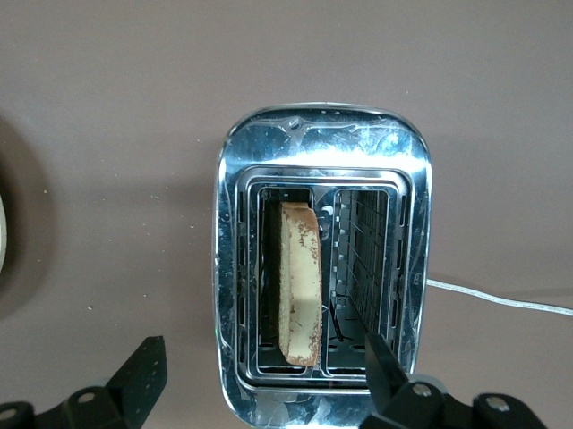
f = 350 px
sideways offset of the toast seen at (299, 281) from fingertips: Right by 1.7 centimetres.
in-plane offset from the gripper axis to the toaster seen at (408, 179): Right by 9.3 centimetres, up by 7.6 centimetres.
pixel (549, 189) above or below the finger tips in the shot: Above.
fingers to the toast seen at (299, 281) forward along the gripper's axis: 3.7 centimetres.
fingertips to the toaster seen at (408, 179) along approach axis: 7.9 centimetres.
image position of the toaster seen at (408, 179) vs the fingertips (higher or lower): Higher.
